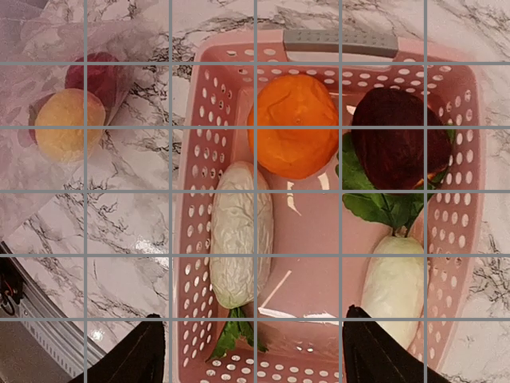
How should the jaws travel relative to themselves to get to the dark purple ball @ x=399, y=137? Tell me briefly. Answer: Should be 3.9 inches right, 1.9 inches up and 3.9 inches forward.
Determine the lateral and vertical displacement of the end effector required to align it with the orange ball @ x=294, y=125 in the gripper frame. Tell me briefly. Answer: That's 1.3 inches right and 1.7 inches up.
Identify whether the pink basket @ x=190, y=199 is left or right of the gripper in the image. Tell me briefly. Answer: Going by the photo, left.
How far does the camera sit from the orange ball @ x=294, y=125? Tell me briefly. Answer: It's roughly 7.6 inches from the lens.
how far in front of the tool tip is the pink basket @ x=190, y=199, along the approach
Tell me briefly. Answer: That'd be 4.4 inches.
